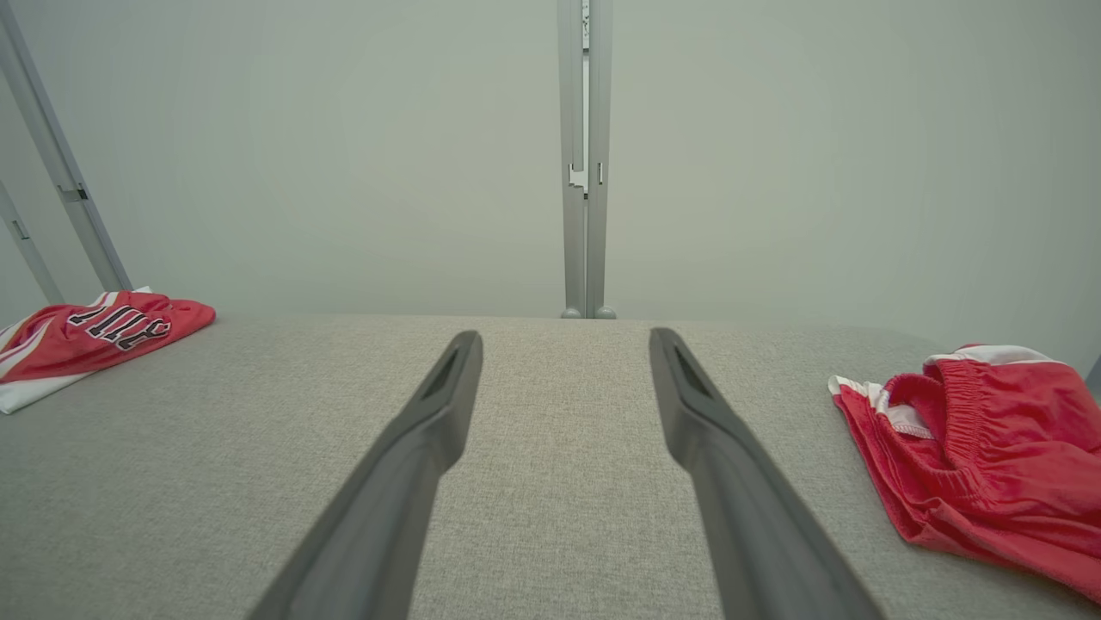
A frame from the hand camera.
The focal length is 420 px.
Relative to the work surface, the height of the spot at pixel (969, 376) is 5.1 cm.
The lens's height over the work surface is 21.7 cm.
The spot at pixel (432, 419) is 16.4 cm above the work surface.
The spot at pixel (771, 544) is 16.2 cm above the work surface.
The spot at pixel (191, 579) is 0.0 cm above the work surface.
